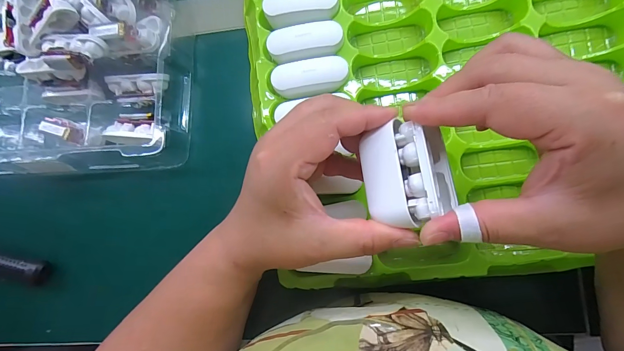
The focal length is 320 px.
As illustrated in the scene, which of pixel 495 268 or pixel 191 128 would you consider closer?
pixel 495 268

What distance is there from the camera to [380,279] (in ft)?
0.890

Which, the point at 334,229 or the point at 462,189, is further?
the point at 462,189

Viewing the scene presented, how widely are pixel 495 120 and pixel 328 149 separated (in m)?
0.085

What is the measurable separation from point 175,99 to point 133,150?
6.9cm

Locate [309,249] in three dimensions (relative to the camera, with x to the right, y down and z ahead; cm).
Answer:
(-0.2, 4.4, 19.1)

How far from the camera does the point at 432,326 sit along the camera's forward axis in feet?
0.648

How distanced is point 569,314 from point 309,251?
0.798 feet

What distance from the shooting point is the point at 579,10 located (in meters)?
0.283

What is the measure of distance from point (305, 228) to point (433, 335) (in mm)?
99

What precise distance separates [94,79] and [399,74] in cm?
29.2

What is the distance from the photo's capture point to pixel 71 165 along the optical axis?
30.7 cm

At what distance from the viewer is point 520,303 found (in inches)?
11.66

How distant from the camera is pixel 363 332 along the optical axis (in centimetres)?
20.3

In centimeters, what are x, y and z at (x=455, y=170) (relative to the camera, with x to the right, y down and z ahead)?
(11.7, -0.4, 26.2)

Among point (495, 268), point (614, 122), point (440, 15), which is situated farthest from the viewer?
point (440, 15)

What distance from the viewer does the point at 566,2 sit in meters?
0.282

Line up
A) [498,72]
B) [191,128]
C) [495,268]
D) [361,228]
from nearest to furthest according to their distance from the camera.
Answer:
[498,72], [361,228], [495,268], [191,128]

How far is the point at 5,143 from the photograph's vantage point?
1.120 feet

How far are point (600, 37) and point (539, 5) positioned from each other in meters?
0.058

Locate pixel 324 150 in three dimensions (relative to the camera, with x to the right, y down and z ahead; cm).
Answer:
(0.7, -1.4, 18.3)

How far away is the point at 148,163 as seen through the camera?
12.28 inches

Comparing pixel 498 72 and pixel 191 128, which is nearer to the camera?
pixel 498 72
